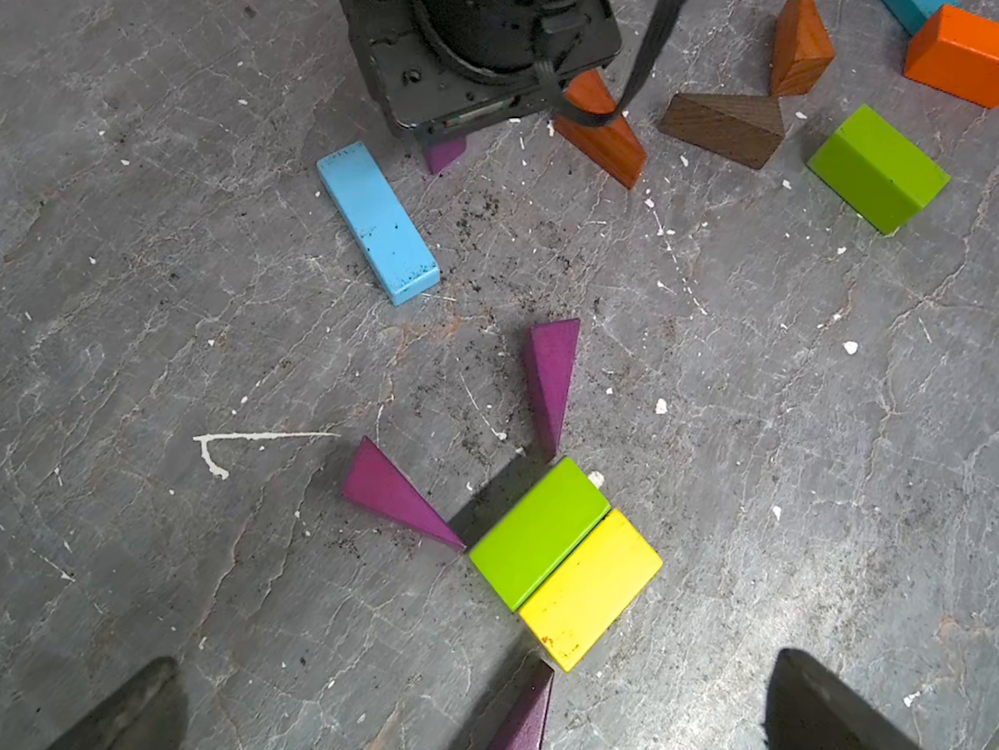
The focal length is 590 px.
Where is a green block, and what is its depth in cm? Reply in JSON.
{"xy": [872, 164], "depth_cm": 31.6}
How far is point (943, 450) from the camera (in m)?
0.30
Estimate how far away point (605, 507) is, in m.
0.25
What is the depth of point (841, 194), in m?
0.34
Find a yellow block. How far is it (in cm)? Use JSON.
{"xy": [597, 580], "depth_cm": 24.2}
